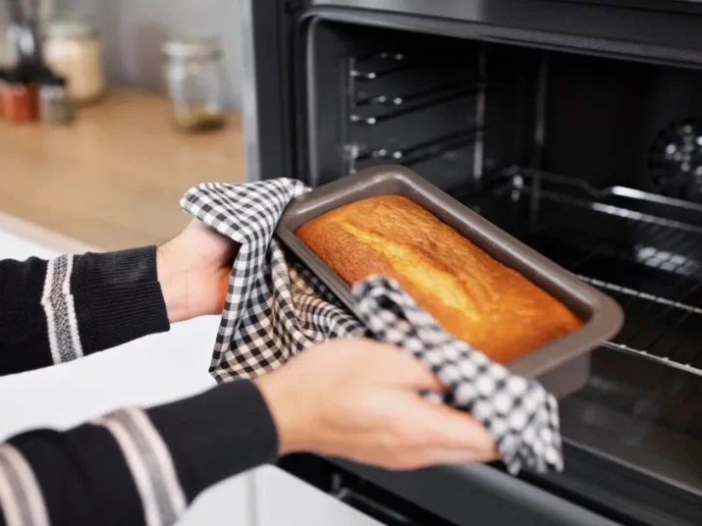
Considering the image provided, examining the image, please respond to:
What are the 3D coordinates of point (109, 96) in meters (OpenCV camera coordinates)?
(-0.54, -0.38, 2.13)

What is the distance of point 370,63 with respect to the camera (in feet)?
3.84

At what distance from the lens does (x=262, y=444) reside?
0.67 meters

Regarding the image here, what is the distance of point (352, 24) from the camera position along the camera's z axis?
109cm

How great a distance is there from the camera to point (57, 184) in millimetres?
1565

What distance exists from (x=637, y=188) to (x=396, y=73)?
14.9 inches

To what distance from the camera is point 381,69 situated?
46.7 inches

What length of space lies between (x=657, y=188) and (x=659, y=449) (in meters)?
0.42

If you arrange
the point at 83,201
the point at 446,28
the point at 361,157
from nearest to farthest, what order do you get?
the point at 446,28
the point at 361,157
the point at 83,201

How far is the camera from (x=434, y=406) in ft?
2.14

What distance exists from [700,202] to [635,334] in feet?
0.70

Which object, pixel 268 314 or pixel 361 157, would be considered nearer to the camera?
pixel 268 314

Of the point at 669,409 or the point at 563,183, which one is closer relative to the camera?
the point at 669,409

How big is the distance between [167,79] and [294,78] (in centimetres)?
105

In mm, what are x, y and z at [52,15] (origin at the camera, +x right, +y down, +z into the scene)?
(-698, -581, 2213)

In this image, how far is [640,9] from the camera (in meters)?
0.80

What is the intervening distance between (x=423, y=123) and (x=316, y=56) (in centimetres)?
22

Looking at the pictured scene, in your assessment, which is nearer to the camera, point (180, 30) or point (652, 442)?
point (652, 442)

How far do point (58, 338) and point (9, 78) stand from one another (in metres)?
1.19

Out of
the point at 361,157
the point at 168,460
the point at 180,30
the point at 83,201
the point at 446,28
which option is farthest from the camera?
the point at 180,30

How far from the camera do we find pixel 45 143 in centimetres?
181

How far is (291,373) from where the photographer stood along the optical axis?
69 cm

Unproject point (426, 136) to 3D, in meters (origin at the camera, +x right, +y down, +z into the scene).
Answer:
(0.10, -0.17, 1.25)
